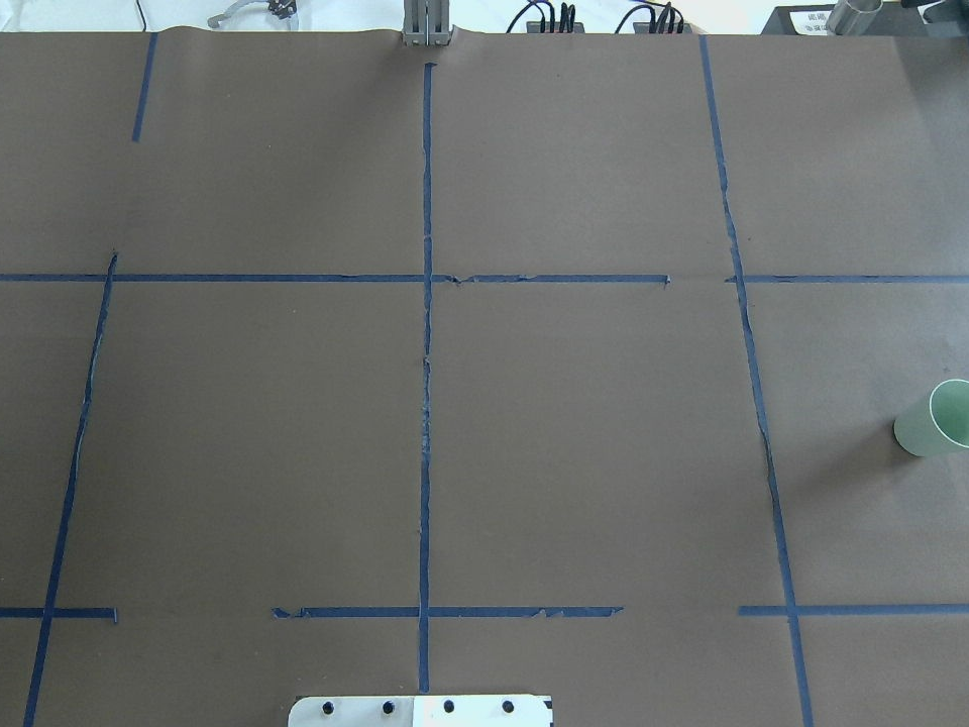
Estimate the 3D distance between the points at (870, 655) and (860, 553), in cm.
10.6
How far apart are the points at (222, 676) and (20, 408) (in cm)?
39.3
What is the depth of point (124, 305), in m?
0.881
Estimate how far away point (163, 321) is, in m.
0.874
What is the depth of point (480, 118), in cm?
98.5
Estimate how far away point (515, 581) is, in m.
0.766
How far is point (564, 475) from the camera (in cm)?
80.8
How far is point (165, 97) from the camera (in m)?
0.983
